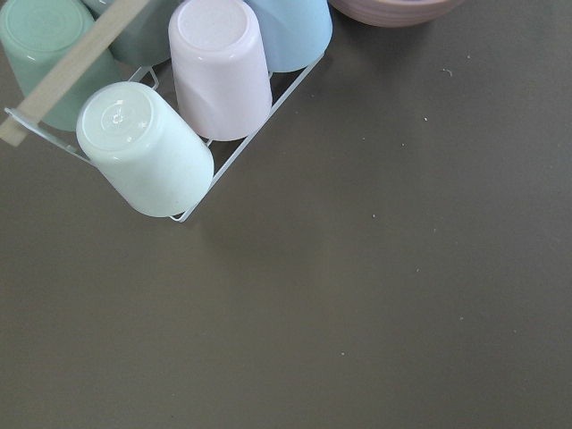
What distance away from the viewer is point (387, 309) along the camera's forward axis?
394 millimetres

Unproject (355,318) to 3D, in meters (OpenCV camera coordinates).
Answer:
(0.065, 0.096, 0.394)

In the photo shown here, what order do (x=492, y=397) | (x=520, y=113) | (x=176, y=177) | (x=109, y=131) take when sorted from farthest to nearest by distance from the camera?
(x=520, y=113) → (x=492, y=397) → (x=176, y=177) → (x=109, y=131)

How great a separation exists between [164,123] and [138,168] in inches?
1.27

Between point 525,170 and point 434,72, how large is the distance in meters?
0.131

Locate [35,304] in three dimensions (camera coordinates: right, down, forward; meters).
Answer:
(-0.240, 0.084, 0.397)

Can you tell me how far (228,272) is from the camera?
0.399 metres

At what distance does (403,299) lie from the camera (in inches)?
15.56

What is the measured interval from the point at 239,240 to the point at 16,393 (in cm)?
25.3

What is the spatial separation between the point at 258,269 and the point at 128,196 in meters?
0.151

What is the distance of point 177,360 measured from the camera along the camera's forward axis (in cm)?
39.0

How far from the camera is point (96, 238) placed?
1.324 ft

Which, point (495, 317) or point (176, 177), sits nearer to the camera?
point (176, 177)

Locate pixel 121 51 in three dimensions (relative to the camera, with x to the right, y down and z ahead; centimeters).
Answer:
(-12.7, -12.7, 31.9)

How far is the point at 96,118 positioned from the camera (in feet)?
0.825

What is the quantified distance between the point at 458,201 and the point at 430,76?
0.130 metres

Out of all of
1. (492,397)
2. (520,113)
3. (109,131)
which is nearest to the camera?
(109,131)

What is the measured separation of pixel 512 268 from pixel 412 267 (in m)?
0.096

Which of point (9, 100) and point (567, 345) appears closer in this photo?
point (567, 345)

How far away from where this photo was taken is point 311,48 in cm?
31.4

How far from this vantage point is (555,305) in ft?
1.291

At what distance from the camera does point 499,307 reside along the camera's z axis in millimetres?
394
